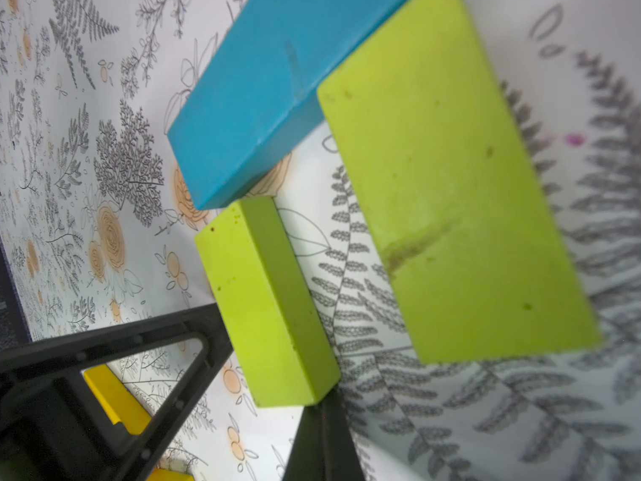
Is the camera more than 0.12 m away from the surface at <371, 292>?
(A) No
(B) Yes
(A)
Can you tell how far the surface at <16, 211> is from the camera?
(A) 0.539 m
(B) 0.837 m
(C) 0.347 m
(C)
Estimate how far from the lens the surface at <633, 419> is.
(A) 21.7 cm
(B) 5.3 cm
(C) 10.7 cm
(B)
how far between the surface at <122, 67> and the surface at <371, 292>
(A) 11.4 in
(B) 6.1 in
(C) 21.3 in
(B)
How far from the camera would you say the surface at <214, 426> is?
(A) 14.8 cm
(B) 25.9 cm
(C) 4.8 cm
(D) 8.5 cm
(A)
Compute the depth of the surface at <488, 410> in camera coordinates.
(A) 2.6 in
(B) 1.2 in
(A)
